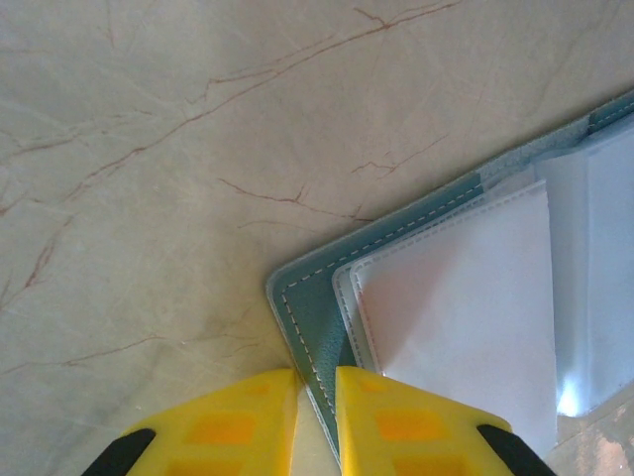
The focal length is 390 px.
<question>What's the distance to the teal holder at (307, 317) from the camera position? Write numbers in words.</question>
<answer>Nine centimetres</answer>
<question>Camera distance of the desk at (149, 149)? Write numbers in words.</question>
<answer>Seven centimetres</answer>
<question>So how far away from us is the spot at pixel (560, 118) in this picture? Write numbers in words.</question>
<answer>Eleven centimetres</answer>
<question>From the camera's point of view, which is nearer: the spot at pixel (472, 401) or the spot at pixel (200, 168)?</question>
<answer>The spot at pixel (200, 168)</answer>
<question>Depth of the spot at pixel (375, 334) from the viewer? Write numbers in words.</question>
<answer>Nine centimetres</answer>
